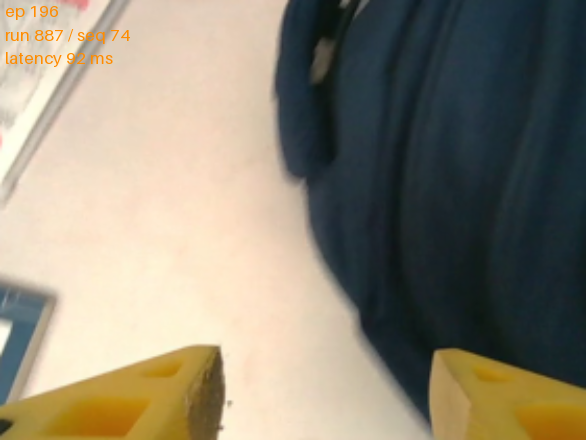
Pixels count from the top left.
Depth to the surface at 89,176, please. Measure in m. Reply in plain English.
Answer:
Measured from the camera, the surface at 89,176 is 0.275 metres away.
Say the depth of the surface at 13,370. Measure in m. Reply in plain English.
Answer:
Judging by eye, the surface at 13,370 is 0.244 metres from the camera.
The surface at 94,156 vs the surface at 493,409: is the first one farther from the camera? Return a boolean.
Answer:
True
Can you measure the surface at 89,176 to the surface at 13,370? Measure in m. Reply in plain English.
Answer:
Between the surface at 89,176 and the surface at 13,370, the distance is 0.102 metres.
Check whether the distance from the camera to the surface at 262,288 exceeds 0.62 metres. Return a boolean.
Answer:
False
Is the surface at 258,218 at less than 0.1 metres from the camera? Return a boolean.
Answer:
False
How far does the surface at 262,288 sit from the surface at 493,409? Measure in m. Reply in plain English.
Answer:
The straight-line distance between the surface at 493,409 and the surface at 262,288 is 0.189 metres.
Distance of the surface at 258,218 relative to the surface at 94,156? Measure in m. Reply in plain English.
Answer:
The direct distance between the surface at 94,156 and the surface at 258,218 works out to 0.099 metres.
